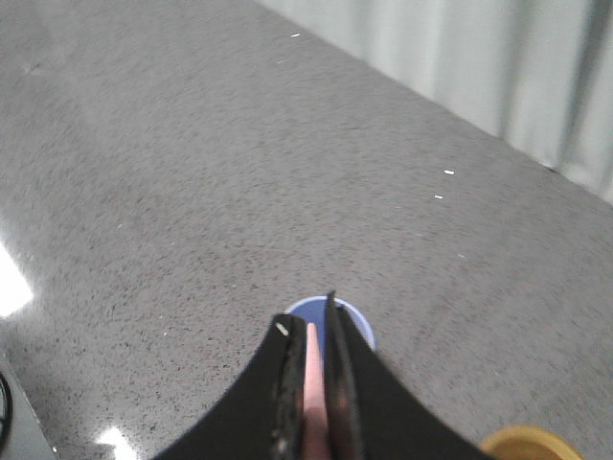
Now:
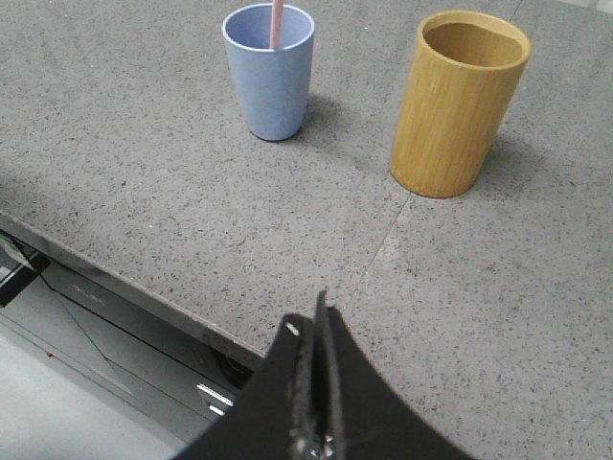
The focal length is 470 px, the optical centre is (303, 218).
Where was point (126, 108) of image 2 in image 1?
[183, 316]
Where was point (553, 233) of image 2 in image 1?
out of view
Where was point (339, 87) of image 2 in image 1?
[403, 347]
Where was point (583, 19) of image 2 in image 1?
out of view
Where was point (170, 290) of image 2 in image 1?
out of view
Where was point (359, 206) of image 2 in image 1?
out of view
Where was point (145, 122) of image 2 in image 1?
[194, 342]
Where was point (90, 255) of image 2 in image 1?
out of view
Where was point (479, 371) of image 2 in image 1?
out of view
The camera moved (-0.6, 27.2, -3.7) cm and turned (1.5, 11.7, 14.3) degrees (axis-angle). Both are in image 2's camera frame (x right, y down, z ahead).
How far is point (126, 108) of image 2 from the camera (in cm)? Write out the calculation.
Same point in image 1: (183, 316)
Lens distortion: small
With the camera's turn undone = (183, 316) rotated by (-1.5, -11.7, -14.3) degrees = (106, 378)
Parallax in y = 378 - 108 = 270 px
Pixels from centre = 378 - 218 = 160 px
Depth = (focal length × move down - pixels from centre × move ahead) / parallax = (470 × 27.2 - 160 × (-3.7)) / 270 = (12784 - (-592)) / 270 = 13376 / 270 = 49.5 cm
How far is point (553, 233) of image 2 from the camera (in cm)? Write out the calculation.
Same point in image 1: out of view, so can't triangulate
Depth ≈ 39.5 cm
